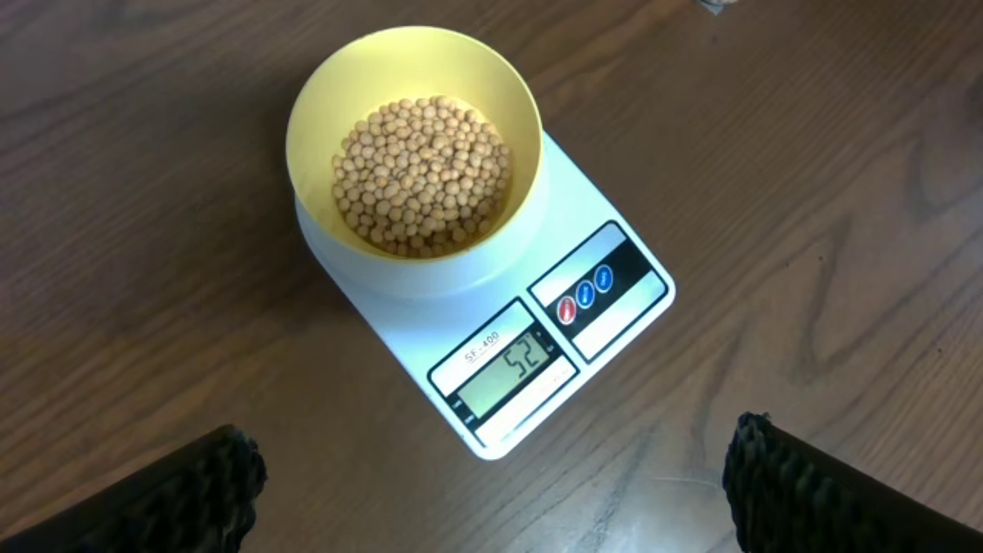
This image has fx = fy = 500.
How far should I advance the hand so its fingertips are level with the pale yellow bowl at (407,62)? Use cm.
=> 21.1 centimeters.
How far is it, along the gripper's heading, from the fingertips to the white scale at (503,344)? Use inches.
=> 6.4 inches.
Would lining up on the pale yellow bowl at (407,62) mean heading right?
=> No.
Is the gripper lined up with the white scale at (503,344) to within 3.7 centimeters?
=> No.
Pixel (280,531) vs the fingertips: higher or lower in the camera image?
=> Lower.
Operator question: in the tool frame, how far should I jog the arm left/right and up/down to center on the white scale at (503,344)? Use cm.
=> 0.5 centimeters to the right / 8.4 centimeters down.
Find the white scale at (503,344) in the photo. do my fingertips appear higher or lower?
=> Lower.
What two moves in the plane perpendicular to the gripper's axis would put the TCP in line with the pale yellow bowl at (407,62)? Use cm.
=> 4.5 centimeters to the left / 5.9 centimeters up.
